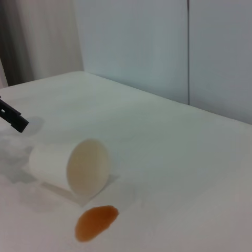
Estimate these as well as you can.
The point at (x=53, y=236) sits 33.6 centimeters from the camera.
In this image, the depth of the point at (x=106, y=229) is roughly 33.6 centimeters.
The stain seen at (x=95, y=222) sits 34.8 centimeters from the camera.
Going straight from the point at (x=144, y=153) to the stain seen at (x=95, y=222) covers 15.6 centimeters.
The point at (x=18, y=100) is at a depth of 76.0 centimeters.
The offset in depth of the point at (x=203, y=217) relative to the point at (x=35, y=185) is -8.5 centimeters.
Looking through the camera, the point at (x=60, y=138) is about 55.1 centimeters away.
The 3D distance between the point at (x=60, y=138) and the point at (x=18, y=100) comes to 26.4 centimeters.
